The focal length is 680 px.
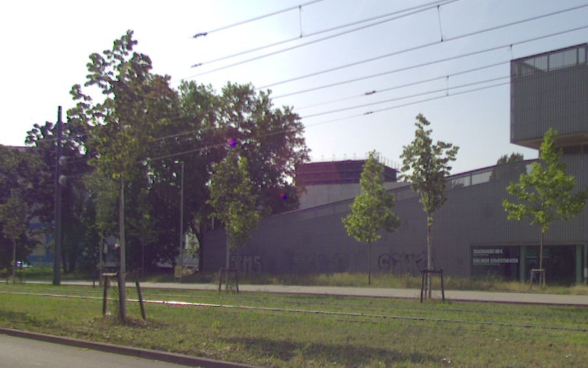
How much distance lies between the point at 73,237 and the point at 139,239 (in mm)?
13549

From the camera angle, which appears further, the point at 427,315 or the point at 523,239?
the point at 523,239

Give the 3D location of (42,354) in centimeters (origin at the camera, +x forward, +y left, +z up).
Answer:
(1048, 384, -255)

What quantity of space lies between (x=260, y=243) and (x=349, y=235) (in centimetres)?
1788

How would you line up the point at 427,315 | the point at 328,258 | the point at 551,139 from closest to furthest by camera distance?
the point at 427,315 < the point at 551,139 < the point at 328,258

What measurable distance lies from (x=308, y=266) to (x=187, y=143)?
18039mm

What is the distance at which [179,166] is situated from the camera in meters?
61.6

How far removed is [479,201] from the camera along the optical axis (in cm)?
4166

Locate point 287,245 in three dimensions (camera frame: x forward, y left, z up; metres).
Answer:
(54.86, 0.44, -4.87)

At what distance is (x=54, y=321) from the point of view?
48.8 ft

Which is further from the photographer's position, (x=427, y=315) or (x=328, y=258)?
(x=328, y=258)

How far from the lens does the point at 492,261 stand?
133 feet

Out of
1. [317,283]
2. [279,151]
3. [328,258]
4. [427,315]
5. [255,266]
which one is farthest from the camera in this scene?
[279,151]

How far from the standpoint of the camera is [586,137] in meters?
37.8

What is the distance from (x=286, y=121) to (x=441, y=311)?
191 feet

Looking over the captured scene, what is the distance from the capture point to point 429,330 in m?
11.7

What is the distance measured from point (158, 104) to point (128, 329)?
15.2ft

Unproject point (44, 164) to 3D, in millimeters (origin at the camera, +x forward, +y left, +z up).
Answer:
(73528, 26105, 1825)

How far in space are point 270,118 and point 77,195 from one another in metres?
21.8

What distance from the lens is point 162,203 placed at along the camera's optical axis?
61260mm

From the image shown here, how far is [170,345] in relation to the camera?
10108 millimetres

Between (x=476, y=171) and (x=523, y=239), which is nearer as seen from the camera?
(x=523, y=239)

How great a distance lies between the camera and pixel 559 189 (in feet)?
107
